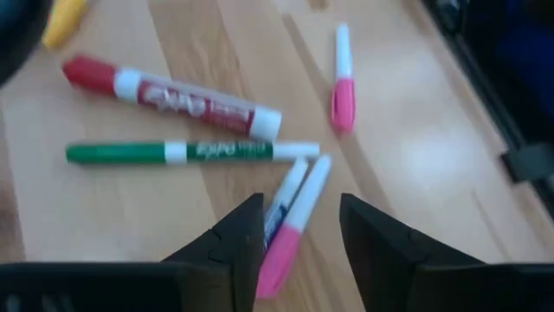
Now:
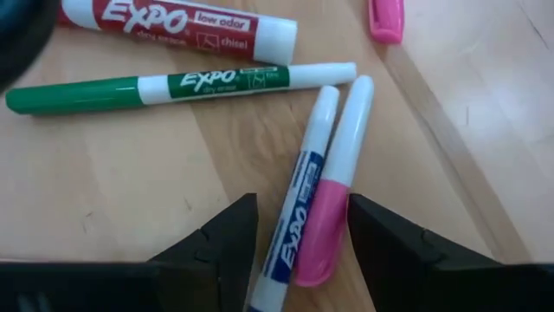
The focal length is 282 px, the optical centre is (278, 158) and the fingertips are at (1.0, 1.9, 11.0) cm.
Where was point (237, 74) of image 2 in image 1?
[236, 148]
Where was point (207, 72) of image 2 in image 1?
[214, 142]
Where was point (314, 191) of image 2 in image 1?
[276, 232]
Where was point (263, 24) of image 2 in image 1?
[258, 115]
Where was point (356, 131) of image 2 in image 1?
[314, 192]
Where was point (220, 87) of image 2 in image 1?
[223, 157]
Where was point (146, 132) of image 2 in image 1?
[165, 182]
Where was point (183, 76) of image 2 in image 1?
[197, 145]
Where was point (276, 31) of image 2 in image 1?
[267, 120]
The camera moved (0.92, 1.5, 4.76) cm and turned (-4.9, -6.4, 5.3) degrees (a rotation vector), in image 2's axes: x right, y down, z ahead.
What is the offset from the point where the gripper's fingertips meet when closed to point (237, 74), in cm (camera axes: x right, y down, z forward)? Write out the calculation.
Same point in image 1: (236, 148)
Lens distortion: small
With the camera's turn undone = (236, 148) rotated by (4.9, 6.4, -5.3) degrees = (266, 126)
Parallax in y = 126 - 74 = 52 px
Pixels from centre = 126 - 158 = -32 px
Depth = (focal length * move down - pixels from centre * move ahead) / parallax = (282 * 1.5 - (-32) * 4.76) / 52 = (423 - (-152.32)) / 52 = 575.32 / 52 = 11.1 cm
Right of the camera = (x - centre x) * depth / focal length = (237 - 278) * 11.1 / 282 = -1.6 cm
Down from the camera = (y - centre y) * depth / focal length = (74 - 158) * 11.1 / 282 = -3.3 cm
Offset = (right, down, depth) - fingertips = (-1.6, -3.3, 11.1) - (1.0, 1.9, 11.0) = (-2.6, -5.2, 0.1) cm
Between the fingers? no
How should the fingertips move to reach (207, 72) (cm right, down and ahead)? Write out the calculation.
Same point in image 1: (214, 142)
Lens distortion: small
With the camera's turn undone = (214, 142) rotated by (4.9, 6.4, -5.3) degrees = (244, 123)
Parallax in y = 123 - 72 = 51 px
Pixels from centre = 123 - 158 = -35 px
Depth = (focal length * move down - pixels from centre * move ahead) / parallax = (282 * 1.5 - (-35) * 4.76) / 51 = (423 - (-166.6)) / 51 = 589.6 / 51 = 11.6 cm
Right of the camera = (x - centre x) * depth / focal length = (207 - 278) * 11.6 / 282 = -2.9 cm
Down from the camera = (y - centre y) * depth / focal length = (72 - 158) * 11.6 / 282 = -3.5 cm
Offset = (right, down, depth) - fingertips = (-2.9, -3.5, 11.6) - (1.0, 1.9, 11.0) = (-3.9, -5.4, 0.6) cm
Between the fingers? no
